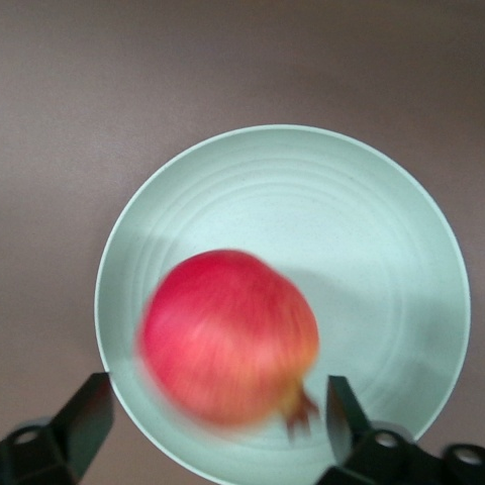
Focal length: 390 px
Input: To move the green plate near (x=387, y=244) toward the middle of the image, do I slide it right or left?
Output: left
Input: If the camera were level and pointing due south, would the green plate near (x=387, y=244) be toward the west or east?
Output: west
